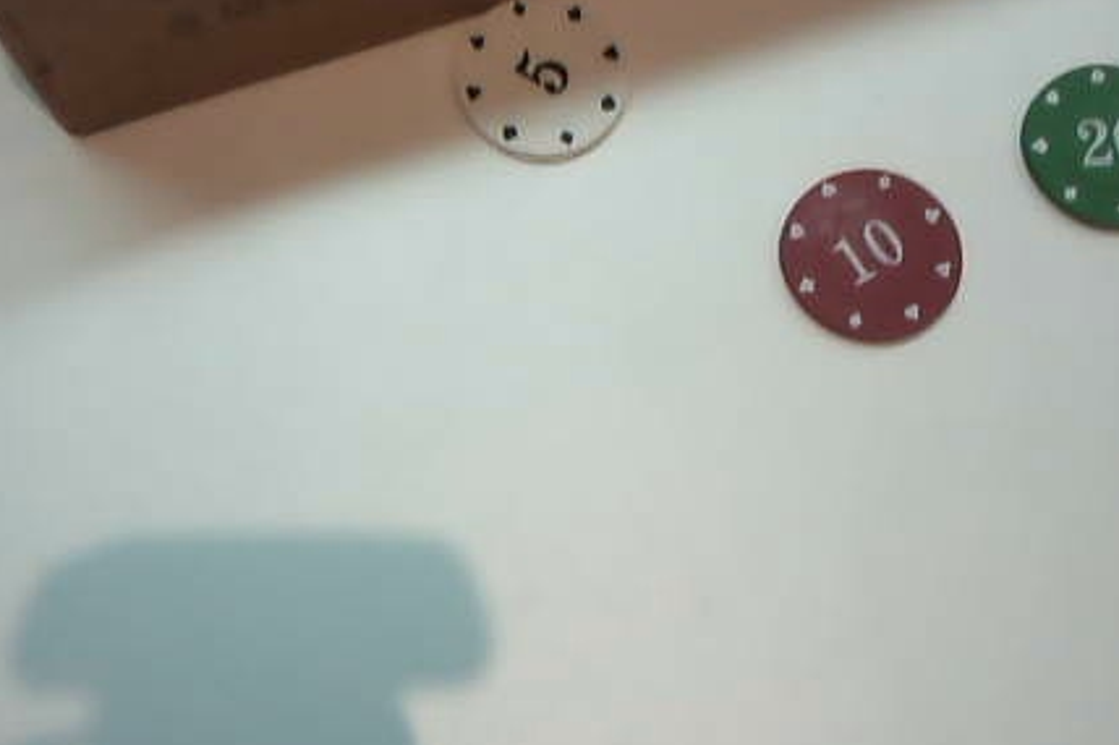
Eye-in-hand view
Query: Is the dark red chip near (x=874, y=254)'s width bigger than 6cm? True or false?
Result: False.
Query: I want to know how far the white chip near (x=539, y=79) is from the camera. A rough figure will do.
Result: Roughly 26cm.
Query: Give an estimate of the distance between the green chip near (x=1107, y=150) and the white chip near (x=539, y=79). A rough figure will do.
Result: Roughly 13cm.
